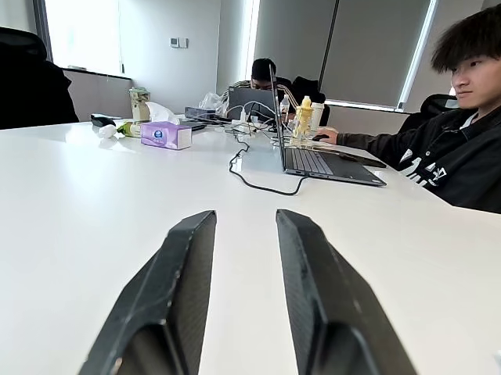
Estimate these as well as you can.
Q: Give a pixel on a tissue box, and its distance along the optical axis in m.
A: [166, 137], 0.728 meters
